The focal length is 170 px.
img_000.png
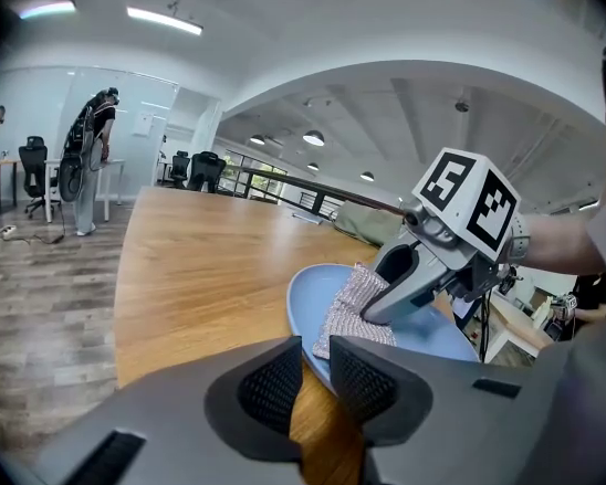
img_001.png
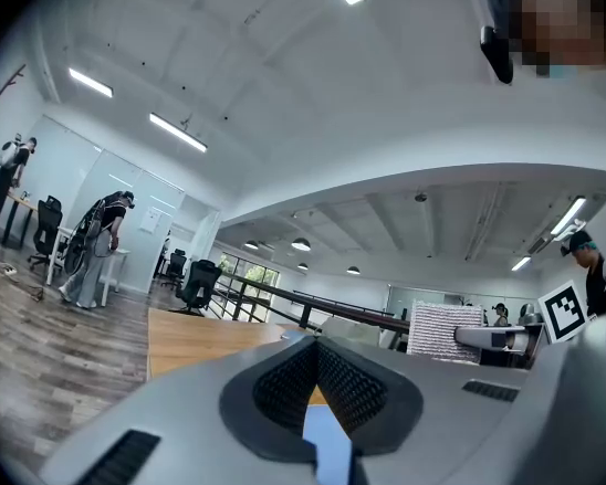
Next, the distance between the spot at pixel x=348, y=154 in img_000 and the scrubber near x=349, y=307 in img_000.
633.7 cm

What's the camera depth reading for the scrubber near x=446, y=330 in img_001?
17.6 cm

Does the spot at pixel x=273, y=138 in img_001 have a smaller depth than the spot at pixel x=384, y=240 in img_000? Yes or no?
no

